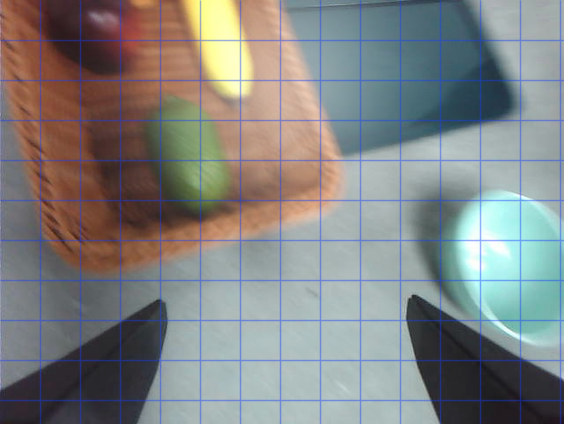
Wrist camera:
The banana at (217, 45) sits 30.8 cm from the camera.
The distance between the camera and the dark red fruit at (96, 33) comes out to 26.7 cm.
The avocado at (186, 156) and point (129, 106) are 8.9 cm apart.
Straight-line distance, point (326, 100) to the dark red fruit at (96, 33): 19.8 cm.
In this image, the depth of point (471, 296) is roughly 31.2 cm.
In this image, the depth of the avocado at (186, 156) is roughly 26.2 cm.
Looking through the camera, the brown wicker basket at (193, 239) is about 25.0 cm away.
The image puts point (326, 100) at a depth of 37.8 cm.
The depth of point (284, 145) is 32.1 cm.
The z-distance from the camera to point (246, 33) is 33.5 cm.
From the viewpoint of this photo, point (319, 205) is 28.4 cm away.
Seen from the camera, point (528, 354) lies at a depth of 37.5 cm.
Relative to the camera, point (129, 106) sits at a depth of 31.3 cm.
